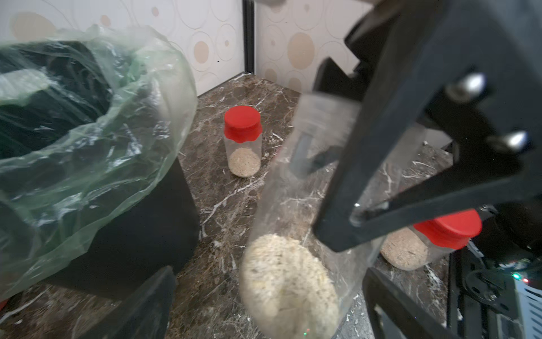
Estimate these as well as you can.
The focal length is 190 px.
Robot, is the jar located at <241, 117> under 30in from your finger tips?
yes
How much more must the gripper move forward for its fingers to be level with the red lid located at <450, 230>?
4.1in from the fingertips.
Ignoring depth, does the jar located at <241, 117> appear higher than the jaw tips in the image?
Yes.
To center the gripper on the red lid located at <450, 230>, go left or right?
From what I can see, right.
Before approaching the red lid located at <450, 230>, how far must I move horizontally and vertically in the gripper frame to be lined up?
The gripper should go 8.4in to the right and 2.8in down.
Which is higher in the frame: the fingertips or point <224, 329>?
In the frame, the fingertips appear higher than point <224, 329>.
